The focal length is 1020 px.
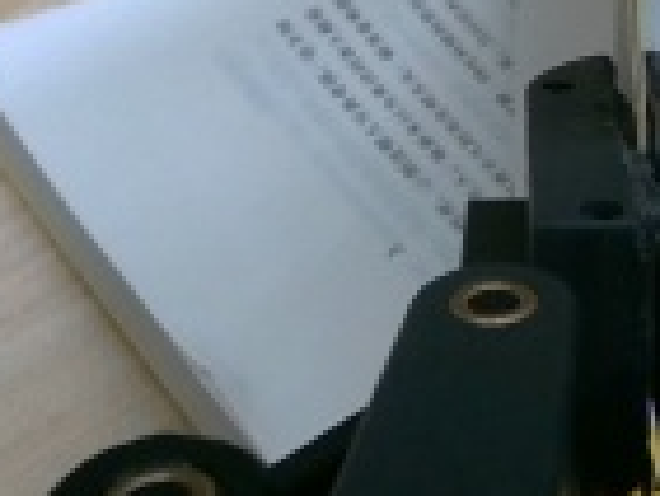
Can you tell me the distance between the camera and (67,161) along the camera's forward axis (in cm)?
18.3

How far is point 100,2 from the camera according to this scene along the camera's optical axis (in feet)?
0.652

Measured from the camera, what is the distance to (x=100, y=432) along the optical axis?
0.542 ft

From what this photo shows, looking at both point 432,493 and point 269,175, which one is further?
point 269,175

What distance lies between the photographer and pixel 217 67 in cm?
19.7

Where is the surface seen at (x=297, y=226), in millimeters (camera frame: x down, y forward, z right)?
(-4, 184, -5)

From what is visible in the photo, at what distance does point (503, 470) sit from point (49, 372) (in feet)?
0.392

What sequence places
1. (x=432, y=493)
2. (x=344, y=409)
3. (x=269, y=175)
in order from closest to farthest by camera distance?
(x=432, y=493) < (x=344, y=409) < (x=269, y=175)

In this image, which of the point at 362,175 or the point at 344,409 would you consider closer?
the point at 344,409

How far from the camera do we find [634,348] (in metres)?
0.083

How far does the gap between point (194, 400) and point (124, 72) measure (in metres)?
0.063

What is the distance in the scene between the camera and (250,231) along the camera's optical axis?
182 mm

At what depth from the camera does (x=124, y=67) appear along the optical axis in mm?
193

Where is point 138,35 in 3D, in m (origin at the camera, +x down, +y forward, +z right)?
(-0.039, 0.197, -0.034)

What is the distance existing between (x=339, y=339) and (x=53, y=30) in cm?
7.6

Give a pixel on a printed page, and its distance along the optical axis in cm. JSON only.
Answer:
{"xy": [287, 109], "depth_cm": 19.6}

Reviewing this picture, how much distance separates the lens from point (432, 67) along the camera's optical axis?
20.6 cm
